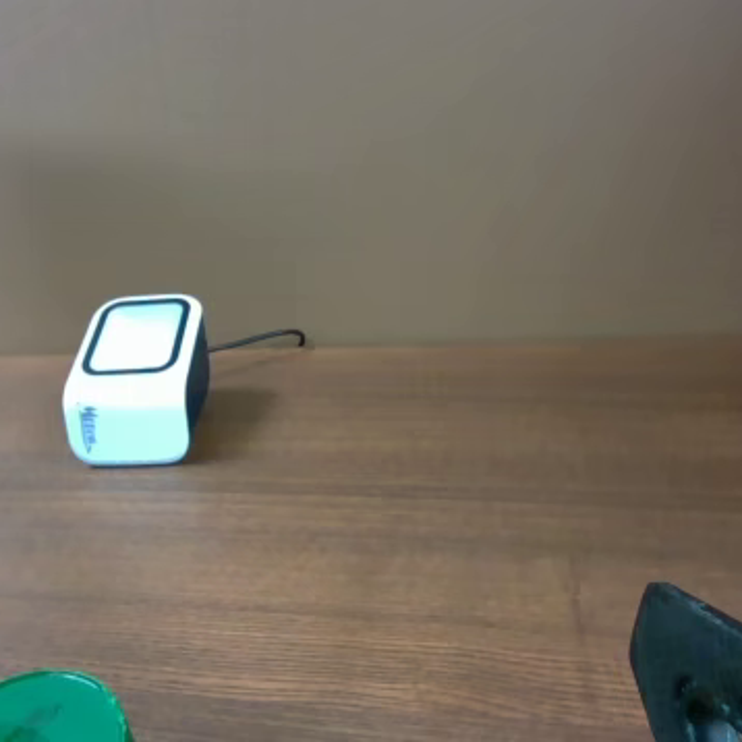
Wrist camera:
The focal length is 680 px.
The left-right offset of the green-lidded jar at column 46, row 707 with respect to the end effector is 8.2 cm left.
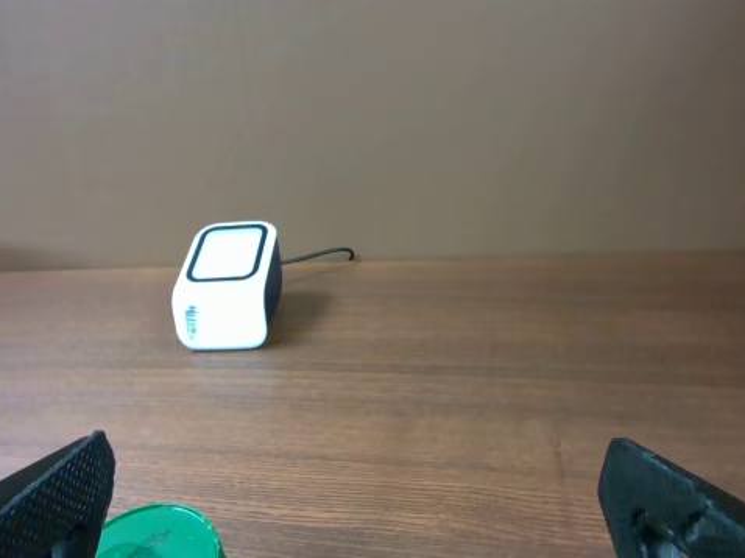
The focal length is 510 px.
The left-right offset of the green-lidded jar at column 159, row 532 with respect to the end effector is 8.2 cm left.
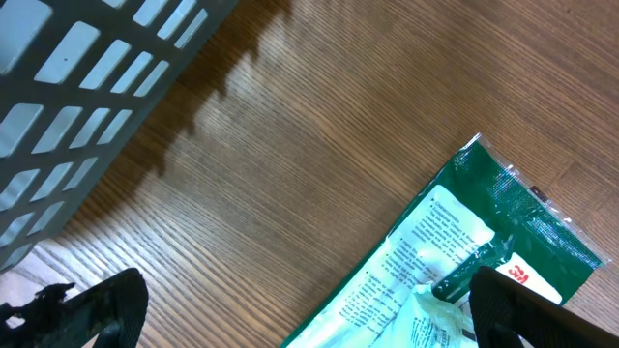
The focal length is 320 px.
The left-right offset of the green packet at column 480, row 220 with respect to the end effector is 12.0 cm right.
